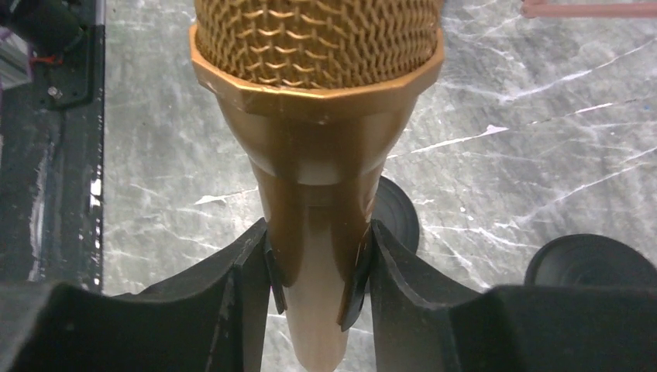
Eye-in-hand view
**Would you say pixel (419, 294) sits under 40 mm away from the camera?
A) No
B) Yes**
A)

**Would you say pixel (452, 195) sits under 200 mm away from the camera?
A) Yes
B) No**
B)

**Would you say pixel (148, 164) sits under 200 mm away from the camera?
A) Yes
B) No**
B)

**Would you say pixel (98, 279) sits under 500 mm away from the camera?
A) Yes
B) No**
A)

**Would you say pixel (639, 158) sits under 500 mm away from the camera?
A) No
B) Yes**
B)

